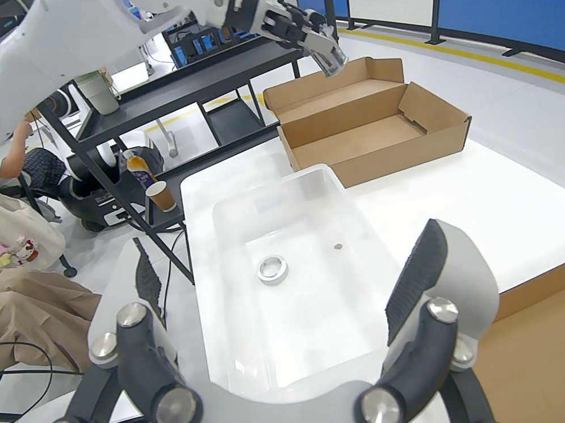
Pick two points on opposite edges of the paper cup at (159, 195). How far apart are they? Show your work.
Actual size ≈ 12.5 cm
Edges: (154, 183), (167, 211)
Size in pixels = √((167 − 154)² + (211 − 183)²) = 31 px
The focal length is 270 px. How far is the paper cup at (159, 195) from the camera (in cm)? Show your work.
Depth = focal length × actual size ÷ size in pixels = 270 × 12.5 ÷ 31 = 108.9 cm
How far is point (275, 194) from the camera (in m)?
0.450
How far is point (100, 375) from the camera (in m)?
0.073
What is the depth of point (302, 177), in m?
0.439
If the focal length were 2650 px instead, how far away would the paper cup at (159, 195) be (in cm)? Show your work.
Depth = focal length × actual size ÷ size in pixels = 2650 × 12.5 ÷ 31 = 1068.5 cm
